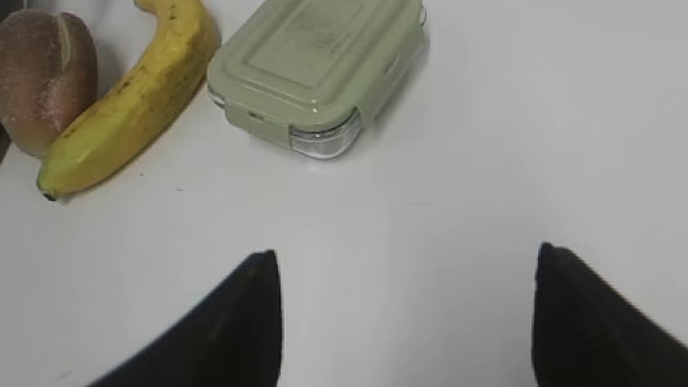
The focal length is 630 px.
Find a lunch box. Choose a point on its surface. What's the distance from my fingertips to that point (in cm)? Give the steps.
Where the fingertips would meet: pixel (406, 294), depth: about 12.1 cm
Lunch box: pixel (318, 54), depth: about 39.8 cm
Forward = object depth - fingertip depth = 39.8 - 12.1 = 27.7 cm
Right of the fingertips: about -5.9 cm
Down from the fingertips: about -9.4 cm
Distance = sqrt(forward^2 + right^2 + down^2) = sqrt(27.7^2 + (-5.9)^2 + (-9.4)^2) = 29.8 cm
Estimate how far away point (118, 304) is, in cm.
36.4
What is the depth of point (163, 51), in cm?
42.9
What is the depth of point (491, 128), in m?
0.434
